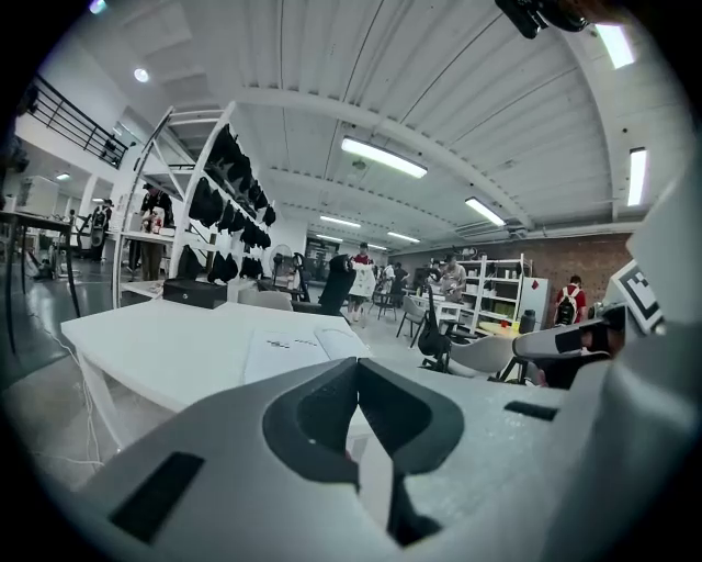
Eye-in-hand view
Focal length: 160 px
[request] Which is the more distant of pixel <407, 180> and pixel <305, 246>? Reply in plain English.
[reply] Pixel <305, 246> is further.
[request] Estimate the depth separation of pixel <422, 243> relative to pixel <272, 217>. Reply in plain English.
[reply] I'd say 8.5 ft.
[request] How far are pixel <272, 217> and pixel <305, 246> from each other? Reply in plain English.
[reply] Best guess: 7.7 ft.
